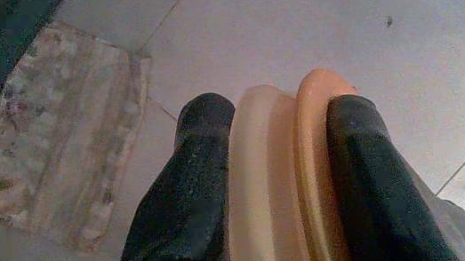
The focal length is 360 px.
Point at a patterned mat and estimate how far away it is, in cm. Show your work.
Location: (62, 127)
Edge pixels: (19, 228), (93, 37)
Size in the image = √((93 - 19)² + (228 - 37)²) = 205 px
Actual size ≈ 40.9 cm
Depth = focal length × actual size / size in the image = 360 × 40.9 / 205 = 71.8 cm
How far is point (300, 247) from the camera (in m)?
0.069
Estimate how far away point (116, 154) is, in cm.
70.4
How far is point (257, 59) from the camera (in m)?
0.675
